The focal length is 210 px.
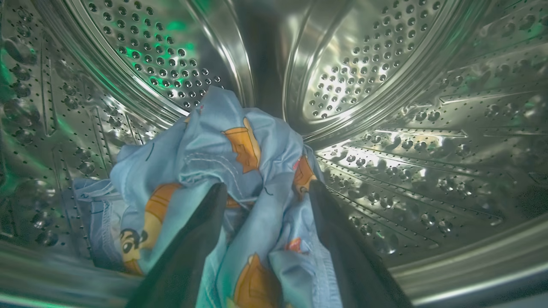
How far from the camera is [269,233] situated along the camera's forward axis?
0.118 m

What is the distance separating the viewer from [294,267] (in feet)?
0.359

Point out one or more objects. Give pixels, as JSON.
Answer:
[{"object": "blue printed clothes", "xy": [214, 141]}, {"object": "steel drum", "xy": [385, 64]}]
